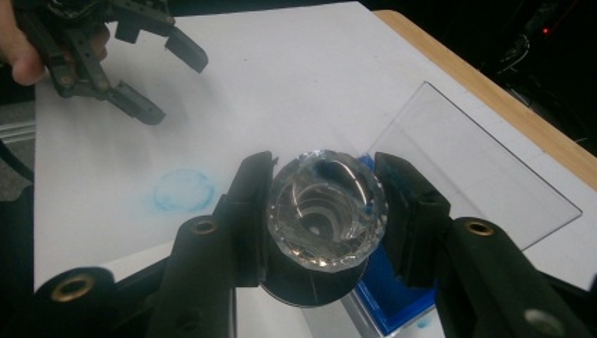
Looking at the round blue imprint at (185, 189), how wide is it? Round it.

Roughly 5 cm

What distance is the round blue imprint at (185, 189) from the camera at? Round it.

Roughly 26 cm

